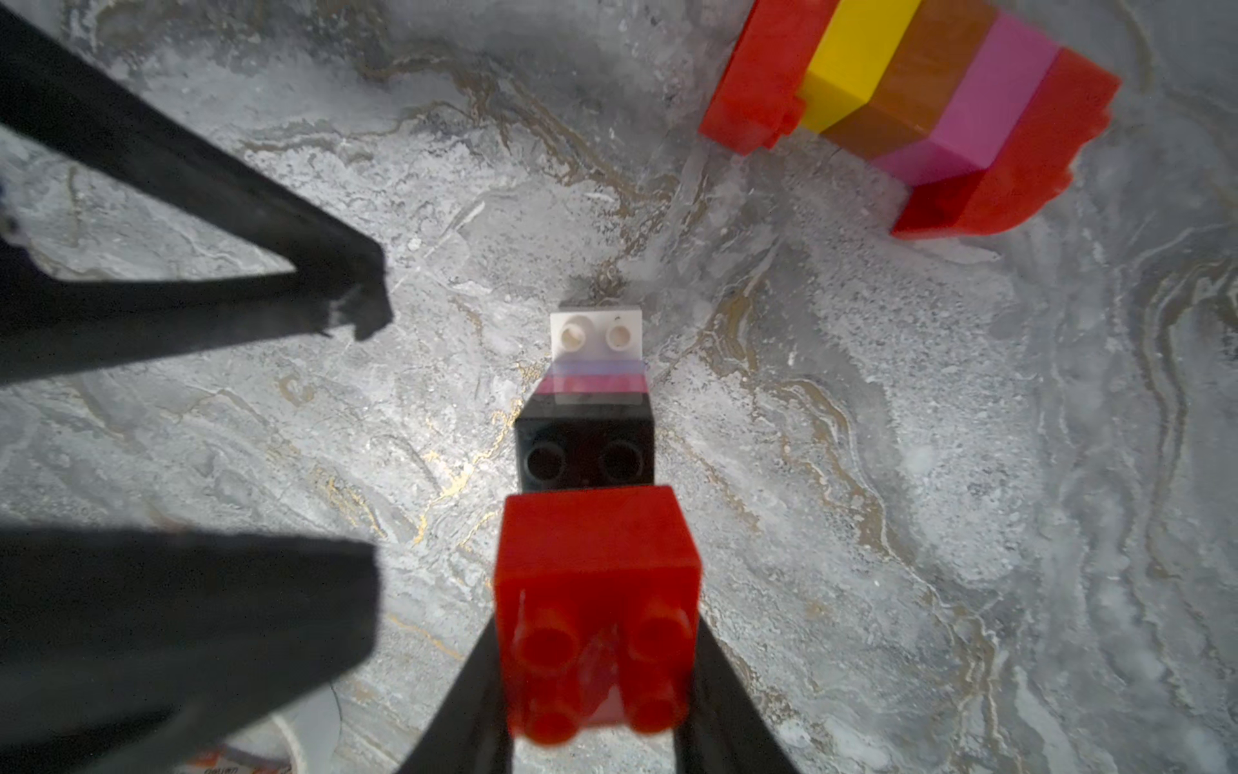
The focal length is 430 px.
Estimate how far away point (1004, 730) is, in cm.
20.2
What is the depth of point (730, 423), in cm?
17.4
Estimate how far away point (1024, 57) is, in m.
0.116
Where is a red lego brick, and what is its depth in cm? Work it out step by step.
Pixel: (599, 560)
Opposite edges: (496, 621), (696, 607)
Span in pixels = √((696 − 496)² + (621 − 607)²) = 200 px
Actual span ≈ 3.3 cm
Distance = focal length × actual span / span in pixels = 430 × 3.3 / 200 = 7.1 cm
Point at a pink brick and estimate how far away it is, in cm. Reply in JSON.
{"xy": [1016, 55], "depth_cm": 11.6}
